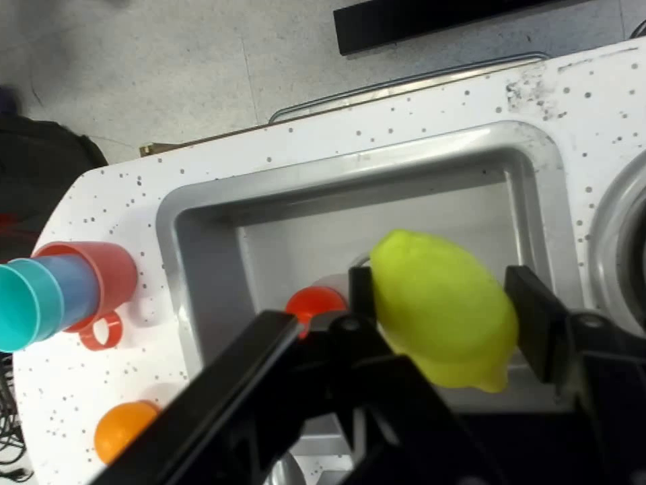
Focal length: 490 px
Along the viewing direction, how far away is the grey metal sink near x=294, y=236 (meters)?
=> Somewhere near 0.382 m.
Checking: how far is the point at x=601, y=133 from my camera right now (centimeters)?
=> Its depth is about 24.0 cm.
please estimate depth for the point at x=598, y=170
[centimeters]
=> 24.3 cm, roughly.
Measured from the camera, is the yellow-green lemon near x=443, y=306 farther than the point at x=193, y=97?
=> No.
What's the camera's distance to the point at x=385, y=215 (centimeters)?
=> Approximately 35.5 cm.
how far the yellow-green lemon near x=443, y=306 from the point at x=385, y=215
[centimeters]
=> I'd say 21.5 cm.
